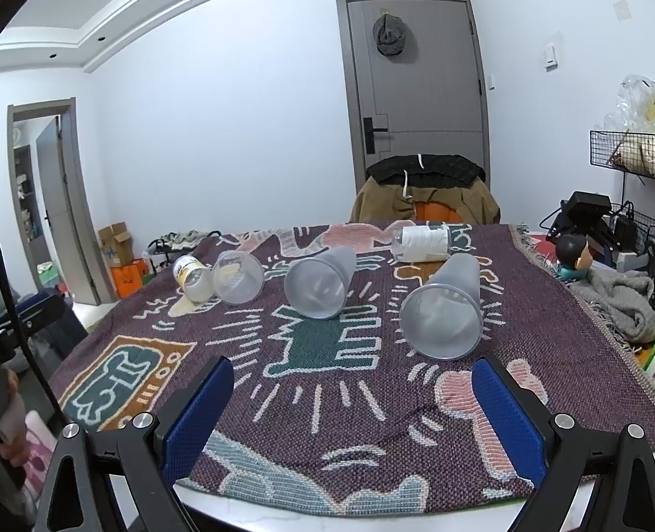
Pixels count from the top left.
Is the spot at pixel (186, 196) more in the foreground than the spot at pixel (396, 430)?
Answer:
No
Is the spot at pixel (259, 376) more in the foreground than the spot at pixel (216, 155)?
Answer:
Yes
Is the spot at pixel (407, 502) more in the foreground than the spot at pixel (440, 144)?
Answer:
Yes
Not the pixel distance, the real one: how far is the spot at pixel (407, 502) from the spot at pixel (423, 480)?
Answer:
2.3 cm
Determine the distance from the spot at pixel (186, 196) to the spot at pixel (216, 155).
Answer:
approx 42.5 cm
